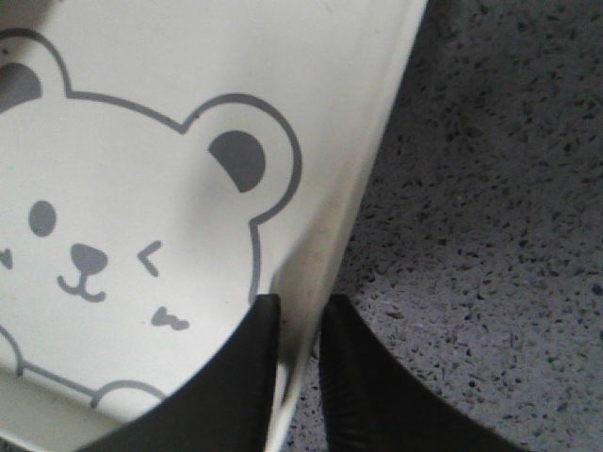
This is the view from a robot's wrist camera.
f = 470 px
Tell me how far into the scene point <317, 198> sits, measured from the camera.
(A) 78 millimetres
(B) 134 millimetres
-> (B)
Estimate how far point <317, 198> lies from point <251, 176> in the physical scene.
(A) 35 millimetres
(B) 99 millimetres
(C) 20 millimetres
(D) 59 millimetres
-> (C)
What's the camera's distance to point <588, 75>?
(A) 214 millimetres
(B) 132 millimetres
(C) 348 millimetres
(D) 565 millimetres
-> (B)
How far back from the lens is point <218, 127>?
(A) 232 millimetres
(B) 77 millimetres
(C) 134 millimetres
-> (C)
